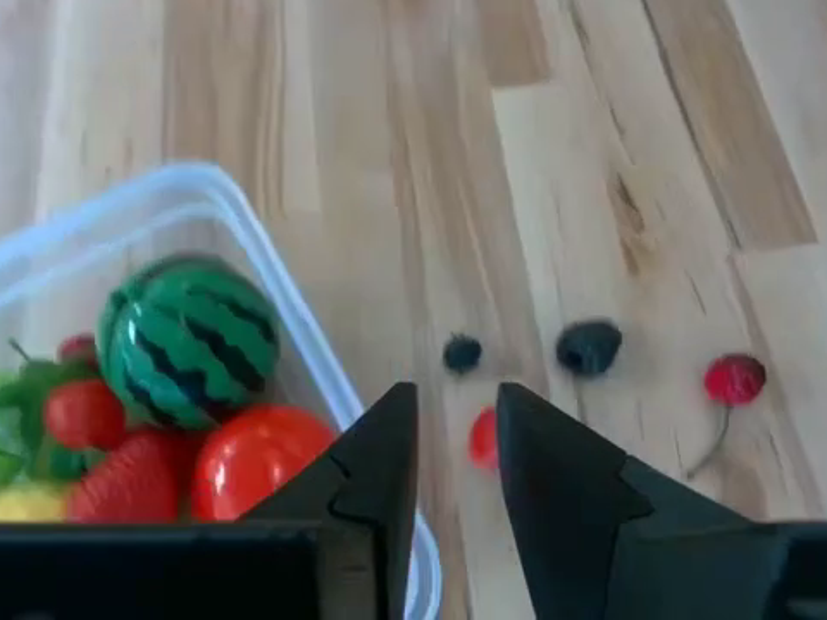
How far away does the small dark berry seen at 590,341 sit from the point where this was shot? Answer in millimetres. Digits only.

215

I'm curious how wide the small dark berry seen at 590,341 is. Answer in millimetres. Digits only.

23

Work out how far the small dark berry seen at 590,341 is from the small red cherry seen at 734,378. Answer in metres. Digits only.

0.057

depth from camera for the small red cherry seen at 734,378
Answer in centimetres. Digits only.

21.2

